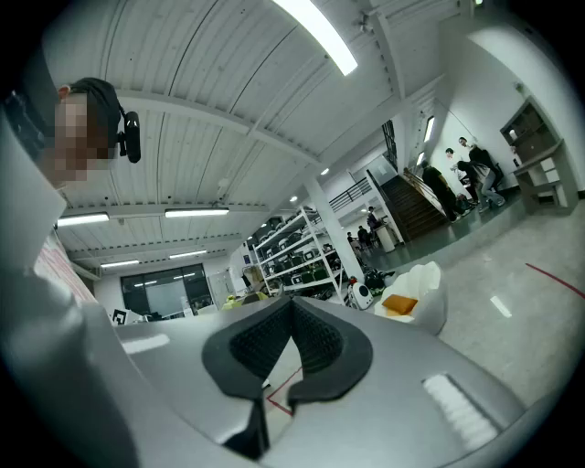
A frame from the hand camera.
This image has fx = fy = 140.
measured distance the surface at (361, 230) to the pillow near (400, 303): 549 cm
